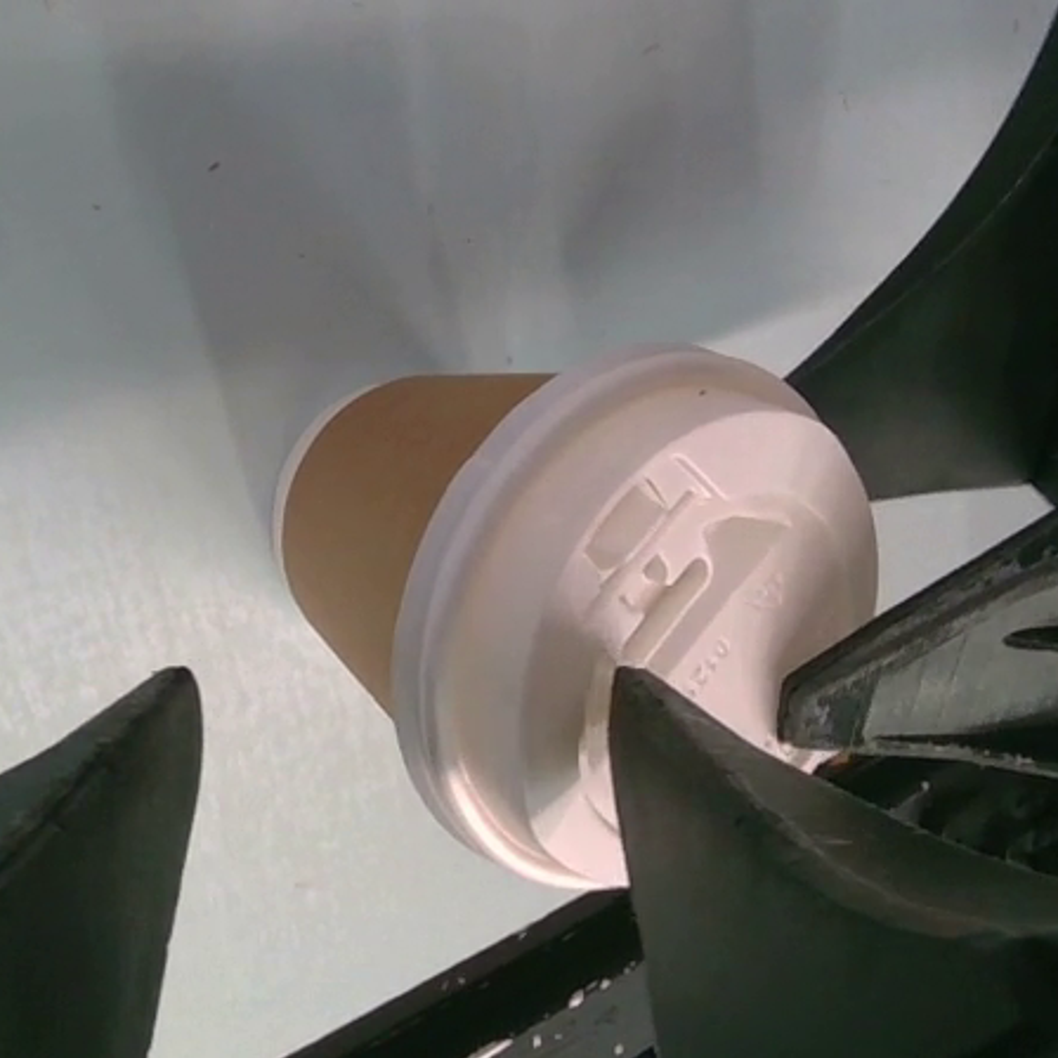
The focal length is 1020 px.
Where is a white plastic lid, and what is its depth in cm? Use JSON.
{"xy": [648, 537], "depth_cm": 14.1}
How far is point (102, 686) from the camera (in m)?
0.215
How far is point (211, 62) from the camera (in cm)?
19.3
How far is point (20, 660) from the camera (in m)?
0.205
